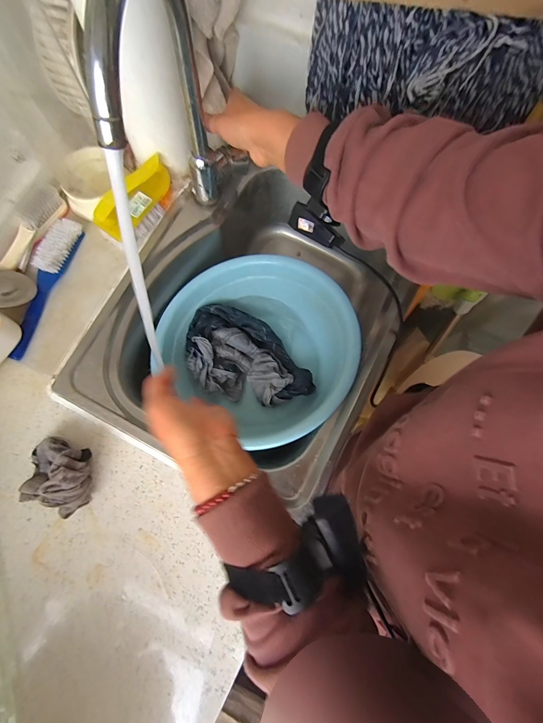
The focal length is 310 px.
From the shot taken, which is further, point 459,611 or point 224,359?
point 224,359

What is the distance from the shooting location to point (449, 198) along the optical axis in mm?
248

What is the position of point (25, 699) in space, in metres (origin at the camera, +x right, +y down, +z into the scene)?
(-0.312, 0.429, 0.348)

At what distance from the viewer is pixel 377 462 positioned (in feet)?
0.98

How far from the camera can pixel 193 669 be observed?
0.37 meters

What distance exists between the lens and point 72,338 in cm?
46.9

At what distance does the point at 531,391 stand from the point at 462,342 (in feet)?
3.56

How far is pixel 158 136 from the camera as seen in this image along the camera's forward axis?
1.545 feet

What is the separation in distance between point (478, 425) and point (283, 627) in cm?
19.5

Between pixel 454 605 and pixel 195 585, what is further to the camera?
pixel 195 585

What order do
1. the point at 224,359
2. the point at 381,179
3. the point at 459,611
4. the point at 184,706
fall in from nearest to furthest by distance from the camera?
the point at 459,611
the point at 381,179
the point at 184,706
the point at 224,359

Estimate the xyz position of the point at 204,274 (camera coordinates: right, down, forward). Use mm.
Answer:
(-129, -156, 592)

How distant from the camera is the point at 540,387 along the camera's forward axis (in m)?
0.19

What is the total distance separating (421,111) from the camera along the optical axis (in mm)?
386

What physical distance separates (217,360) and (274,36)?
475 millimetres

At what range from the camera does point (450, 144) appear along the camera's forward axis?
0.879ft

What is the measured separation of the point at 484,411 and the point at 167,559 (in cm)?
41.4

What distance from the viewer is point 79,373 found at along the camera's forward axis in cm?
45.1

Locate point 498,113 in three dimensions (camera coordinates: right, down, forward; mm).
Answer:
(228, -249, 354)

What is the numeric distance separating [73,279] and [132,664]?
1.813 feet

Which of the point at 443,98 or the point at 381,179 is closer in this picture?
the point at 381,179

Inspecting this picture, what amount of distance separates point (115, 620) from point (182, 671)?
10.8 centimetres

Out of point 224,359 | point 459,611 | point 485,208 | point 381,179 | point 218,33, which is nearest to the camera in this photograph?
point 459,611
